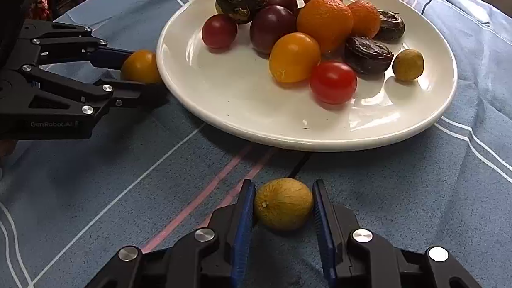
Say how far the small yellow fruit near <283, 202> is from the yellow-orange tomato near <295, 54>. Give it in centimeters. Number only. 10.5
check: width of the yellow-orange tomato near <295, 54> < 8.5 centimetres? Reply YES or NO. YES
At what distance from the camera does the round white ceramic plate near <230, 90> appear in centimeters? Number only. 18.4
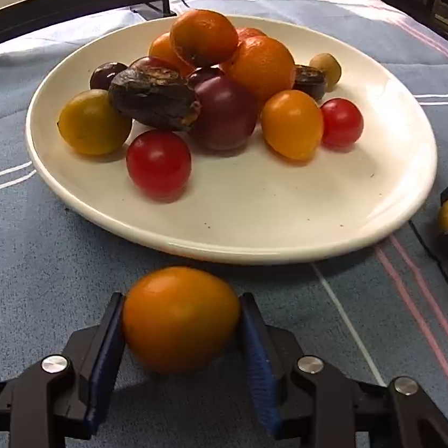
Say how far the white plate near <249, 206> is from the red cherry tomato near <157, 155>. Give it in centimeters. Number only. 5.1
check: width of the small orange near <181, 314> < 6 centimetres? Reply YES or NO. YES
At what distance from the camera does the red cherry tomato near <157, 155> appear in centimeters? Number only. 14.6
